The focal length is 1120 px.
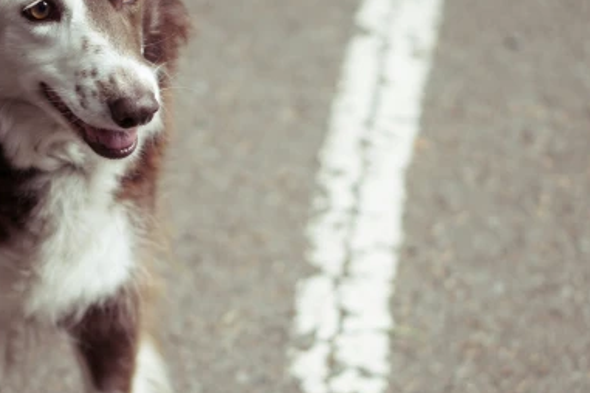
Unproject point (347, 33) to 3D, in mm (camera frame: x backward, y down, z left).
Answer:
(-4113, -598, -191)

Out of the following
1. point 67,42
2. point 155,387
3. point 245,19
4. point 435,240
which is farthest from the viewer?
point 245,19

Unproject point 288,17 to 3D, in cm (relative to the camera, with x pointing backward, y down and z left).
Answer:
(-417, -67, 2)

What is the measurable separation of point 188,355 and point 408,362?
608mm

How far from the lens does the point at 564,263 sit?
3.41m

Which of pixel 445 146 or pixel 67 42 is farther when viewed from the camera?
pixel 445 146

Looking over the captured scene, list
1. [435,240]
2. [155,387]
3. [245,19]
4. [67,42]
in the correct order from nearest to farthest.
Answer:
[67,42] → [155,387] → [435,240] → [245,19]

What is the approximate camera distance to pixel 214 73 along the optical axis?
392cm

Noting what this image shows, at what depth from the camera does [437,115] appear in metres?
3.84

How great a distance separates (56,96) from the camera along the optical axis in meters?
2.13

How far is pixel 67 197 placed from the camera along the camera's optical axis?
2309 mm

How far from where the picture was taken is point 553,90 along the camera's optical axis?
13.1 feet

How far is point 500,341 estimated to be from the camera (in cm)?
318

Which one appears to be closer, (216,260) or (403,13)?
(216,260)

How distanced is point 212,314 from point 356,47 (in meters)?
1.32

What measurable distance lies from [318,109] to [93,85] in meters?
1.81

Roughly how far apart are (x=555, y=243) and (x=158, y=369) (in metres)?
1.33

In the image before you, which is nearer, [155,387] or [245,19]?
[155,387]

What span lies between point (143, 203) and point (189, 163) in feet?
3.80

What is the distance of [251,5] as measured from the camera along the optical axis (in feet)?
13.8

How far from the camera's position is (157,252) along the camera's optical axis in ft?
9.09

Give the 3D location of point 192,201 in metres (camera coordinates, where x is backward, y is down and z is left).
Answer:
(-3.50, 0.02, 0.32)

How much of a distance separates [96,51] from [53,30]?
3.8 inches
